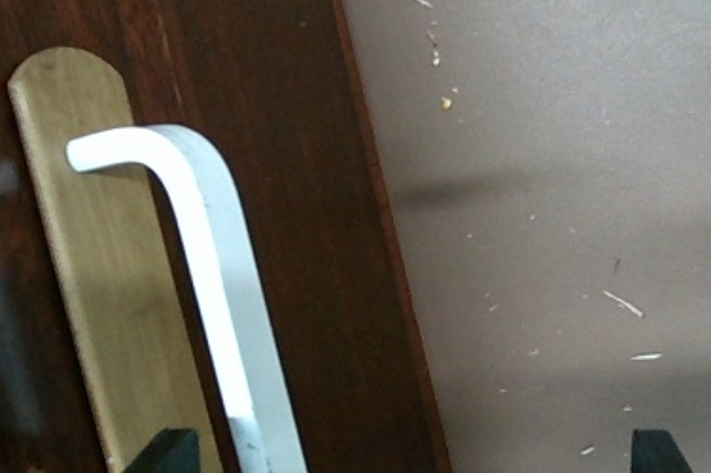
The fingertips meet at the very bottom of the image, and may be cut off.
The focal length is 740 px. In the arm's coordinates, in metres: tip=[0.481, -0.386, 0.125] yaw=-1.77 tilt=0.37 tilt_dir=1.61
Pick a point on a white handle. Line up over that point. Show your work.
White handle: at (190, 169)
Where the gripper would land: (559, 279)
Error right in the picture ≈ -0.039 m
Error up in the picture ≈ 0.067 m
Picture right, in the arm's axes = (cos(yaw), sin(yaw)) = (cos(-1.77), sin(-1.77)) = (-0.198, -0.980)
Picture up, in the arm's axes = (-sin(yaw), cos(yaw)) = (0.980, -0.198)
Move = error right * picture right + error up * picture up = -0.039 * (-0.198, -0.980) + 0.067 * (0.980, -0.198) = (0.073, 0.025) m
Goal = tip + move = (0.481, -0.386) + (0.073, 0.025) = (0.554, -0.361) m
Distance to move = sqrt(0.073^2 + 0.025^2) = 0.077 m
Lined up before the move (within 0.02 m)? 0.077 >= 0.02, so no
